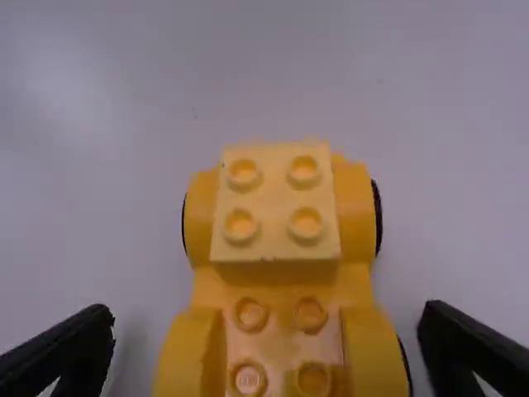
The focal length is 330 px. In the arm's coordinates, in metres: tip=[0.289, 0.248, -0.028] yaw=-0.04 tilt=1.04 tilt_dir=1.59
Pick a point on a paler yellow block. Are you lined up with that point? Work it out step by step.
Paler yellow block: at (272, 203)
Where the gripper would land if lowered vertically: (267, 321)
Error right in the picture: about 0.004 m
Error up in the picture: about 0.024 m
Picture right, in the arm's axes = (cos(yaw), sin(yaw)) = (cos(-0.04), sin(-0.04)) = (0.999, -0.040)
Picture up, in the arm's axes = (-sin(yaw), cos(yaw)) = (0.040, 0.999)
Move = error right * picture right + error up * picture up = 0.004 * (0.999, -0.040) + 0.024 * (0.040, 0.999) = (0.005, 0.024) m
New position = tip + move = (0.289, 0.248) + (0.005, 0.024) = (0.294, 0.272) m
Distance to move = sqrt(0.005^2 + 0.024^2) = 0.025 m
Lined up (within 0.02 m)? 0.025 >= 0.02, so no
